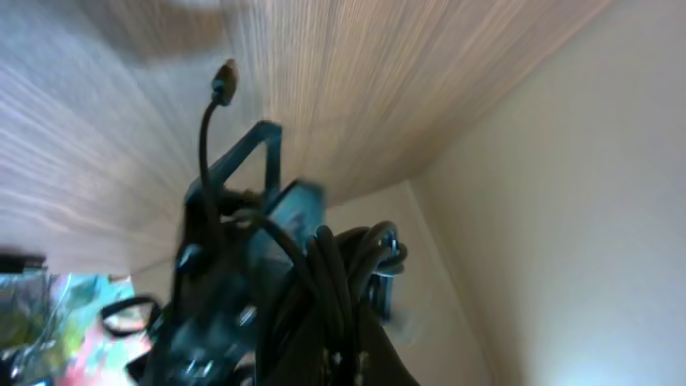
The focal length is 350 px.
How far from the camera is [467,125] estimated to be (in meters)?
0.665

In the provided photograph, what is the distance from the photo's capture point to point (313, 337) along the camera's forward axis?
7.0cm

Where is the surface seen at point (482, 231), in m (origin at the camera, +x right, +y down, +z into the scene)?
(0.312, 0.082, 0.777)

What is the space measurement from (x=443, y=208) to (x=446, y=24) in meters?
0.655

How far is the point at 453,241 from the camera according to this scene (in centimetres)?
91.7

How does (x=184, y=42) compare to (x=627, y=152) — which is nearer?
(x=184, y=42)

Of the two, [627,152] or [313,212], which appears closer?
[313,212]

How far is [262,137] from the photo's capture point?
232mm

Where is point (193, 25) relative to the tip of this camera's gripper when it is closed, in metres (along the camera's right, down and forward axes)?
(-0.086, -0.131, 0.104)

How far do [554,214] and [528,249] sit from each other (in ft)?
0.367

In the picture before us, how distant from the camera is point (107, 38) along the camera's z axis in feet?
0.609

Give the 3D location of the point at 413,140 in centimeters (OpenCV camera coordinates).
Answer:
(12.5, -9.5, 62.5)

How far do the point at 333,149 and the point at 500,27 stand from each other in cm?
25.8

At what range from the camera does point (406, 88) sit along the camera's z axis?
393mm

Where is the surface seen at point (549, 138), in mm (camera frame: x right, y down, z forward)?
(315, -85, 529)

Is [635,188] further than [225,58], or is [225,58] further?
[635,188]

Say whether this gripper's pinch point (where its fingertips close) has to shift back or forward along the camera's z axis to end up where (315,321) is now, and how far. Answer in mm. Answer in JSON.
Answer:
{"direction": "back", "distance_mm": 18}

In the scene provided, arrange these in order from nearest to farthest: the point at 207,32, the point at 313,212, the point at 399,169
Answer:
the point at 313,212 → the point at 207,32 → the point at 399,169

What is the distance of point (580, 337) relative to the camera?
607 millimetres

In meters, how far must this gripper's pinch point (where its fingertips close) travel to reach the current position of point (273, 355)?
0.031

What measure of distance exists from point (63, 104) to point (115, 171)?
0.120 meters

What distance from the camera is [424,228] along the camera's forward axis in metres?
0.988

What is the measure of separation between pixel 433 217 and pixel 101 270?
791 mm

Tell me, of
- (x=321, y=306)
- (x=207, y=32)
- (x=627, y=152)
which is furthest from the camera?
(x=627, y=152)

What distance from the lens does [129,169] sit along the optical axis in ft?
1.099

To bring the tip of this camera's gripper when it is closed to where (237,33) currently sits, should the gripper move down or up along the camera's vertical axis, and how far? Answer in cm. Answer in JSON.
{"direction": "up", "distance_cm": 13.5}

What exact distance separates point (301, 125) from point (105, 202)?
23.5cm
